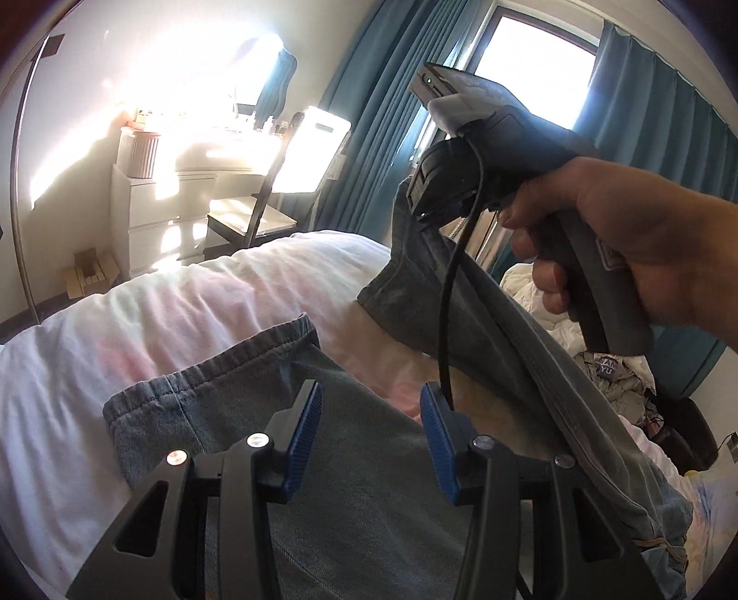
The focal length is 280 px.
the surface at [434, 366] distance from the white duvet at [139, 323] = 32.1 centimeters
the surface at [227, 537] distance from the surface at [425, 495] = 18.4 centimeters
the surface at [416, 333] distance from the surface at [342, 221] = 138.2 centimeters
